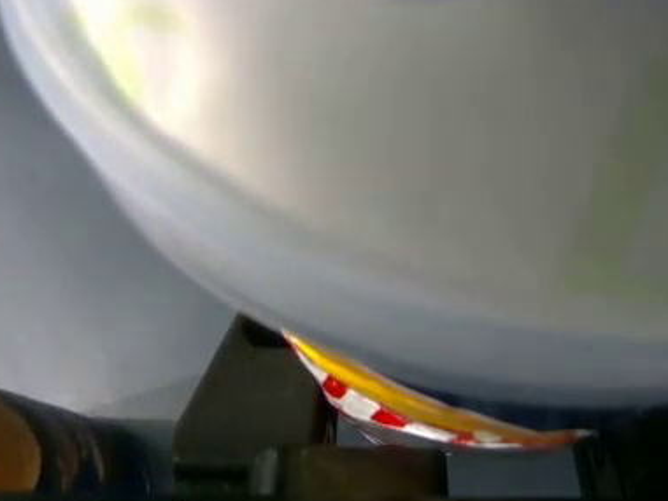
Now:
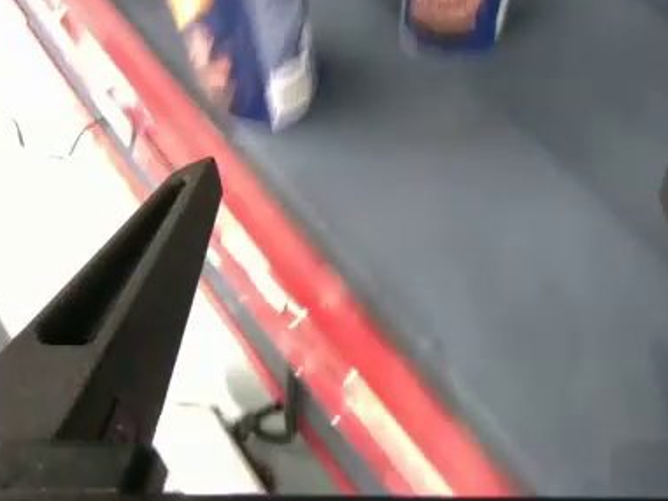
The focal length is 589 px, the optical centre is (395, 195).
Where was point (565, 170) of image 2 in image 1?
out of view
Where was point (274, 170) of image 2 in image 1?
out of view
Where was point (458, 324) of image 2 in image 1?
out of view
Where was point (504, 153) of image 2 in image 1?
out of view
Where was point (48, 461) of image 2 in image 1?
on the gripper
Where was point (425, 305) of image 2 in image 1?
out of view
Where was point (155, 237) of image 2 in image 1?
on the gripper
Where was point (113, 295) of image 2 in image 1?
on the gripper
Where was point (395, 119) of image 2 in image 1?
out of view
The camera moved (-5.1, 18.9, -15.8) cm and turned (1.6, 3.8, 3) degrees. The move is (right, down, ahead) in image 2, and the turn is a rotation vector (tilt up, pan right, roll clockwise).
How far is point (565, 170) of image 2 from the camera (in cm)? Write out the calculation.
Same point in image 1: out of view, so can't triangulate
Depth ≈ 33.3 cm
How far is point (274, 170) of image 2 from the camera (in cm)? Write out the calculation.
Same point in image 1: out of view, so can't triangulate
Depth ≈ 32.5 cm
